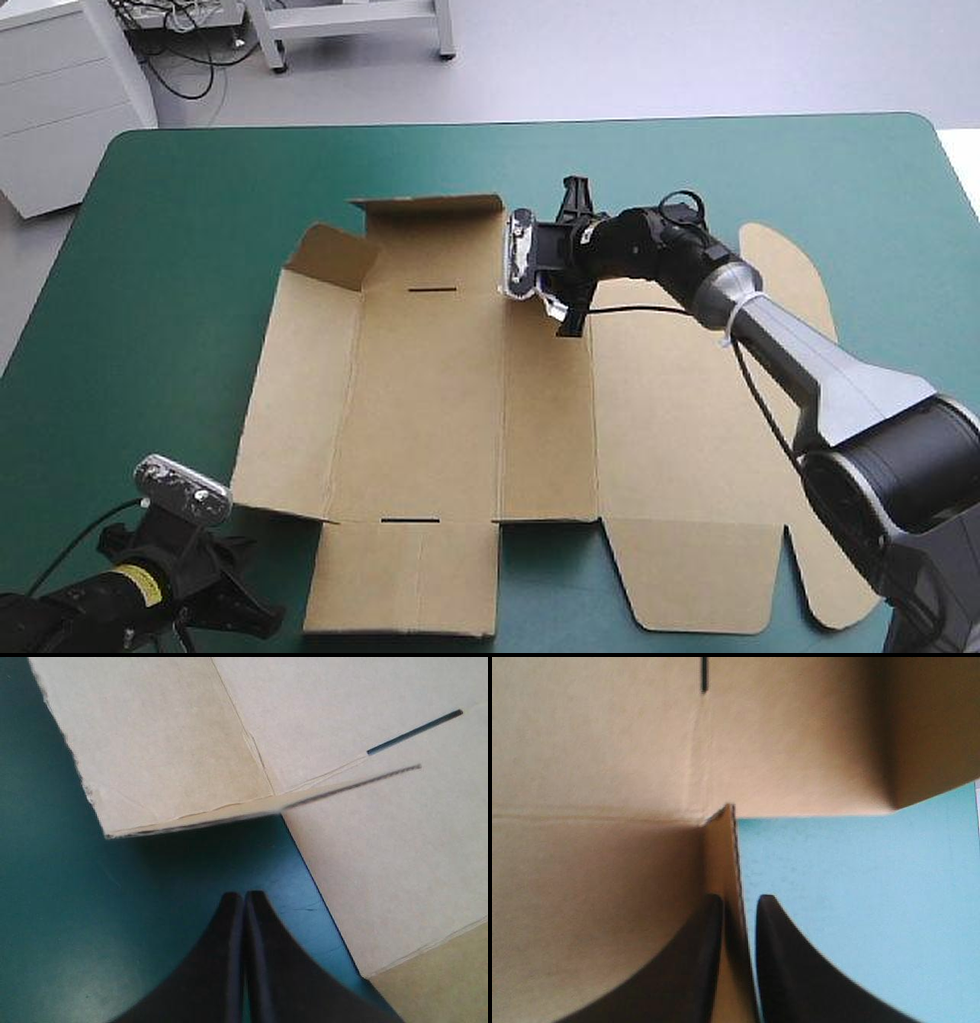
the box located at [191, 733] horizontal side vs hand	left
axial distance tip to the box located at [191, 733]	4 in
